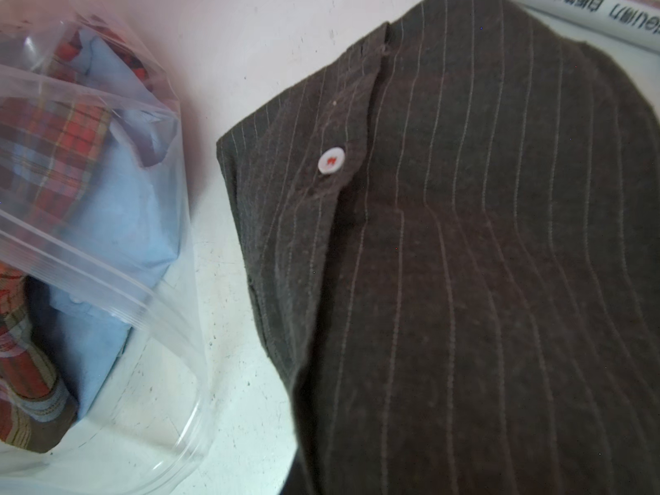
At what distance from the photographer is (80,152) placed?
8.40 inches

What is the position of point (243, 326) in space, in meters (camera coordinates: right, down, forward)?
(-0.066, 0.057, 0.216)

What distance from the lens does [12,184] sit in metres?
0.205

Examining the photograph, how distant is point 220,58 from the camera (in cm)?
26.3

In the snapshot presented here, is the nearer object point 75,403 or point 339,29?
point 339,29

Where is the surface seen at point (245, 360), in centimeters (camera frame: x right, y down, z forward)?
(-6.3, 7.9, 21.1)

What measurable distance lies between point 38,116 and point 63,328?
0.522ft

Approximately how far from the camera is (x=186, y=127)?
0.267 metres

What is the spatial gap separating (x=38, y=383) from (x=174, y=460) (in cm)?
12.0

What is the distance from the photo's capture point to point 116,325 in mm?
251

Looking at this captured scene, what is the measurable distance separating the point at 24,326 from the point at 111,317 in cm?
5.1

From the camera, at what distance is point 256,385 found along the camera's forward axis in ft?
0.670

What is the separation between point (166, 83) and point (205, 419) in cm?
27.8

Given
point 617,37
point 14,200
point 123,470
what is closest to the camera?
point 617,37

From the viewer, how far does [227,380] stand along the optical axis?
8.46 inches

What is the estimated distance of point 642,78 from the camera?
5.29 inches

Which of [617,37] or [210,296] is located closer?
[617,37]
